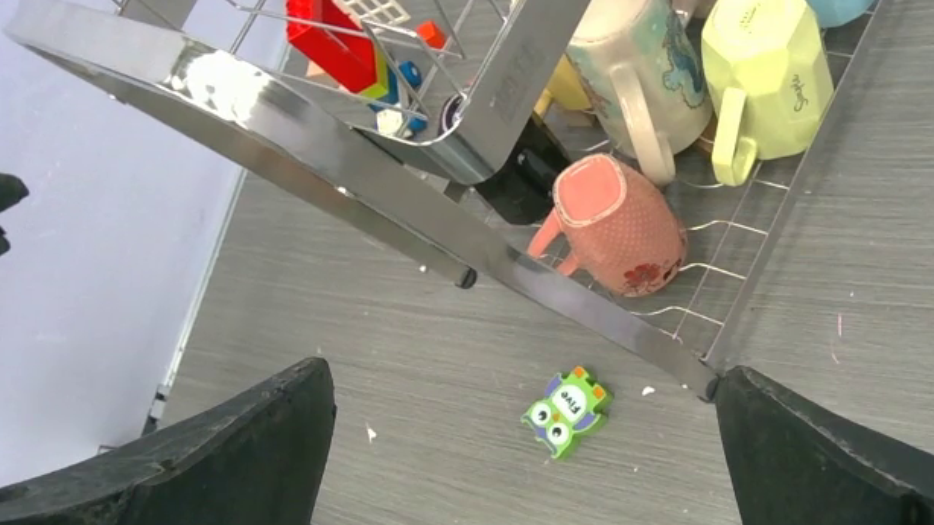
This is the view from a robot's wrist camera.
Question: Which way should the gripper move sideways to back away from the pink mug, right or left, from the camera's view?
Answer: Left.

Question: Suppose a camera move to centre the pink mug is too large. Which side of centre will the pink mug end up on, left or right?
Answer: Left.

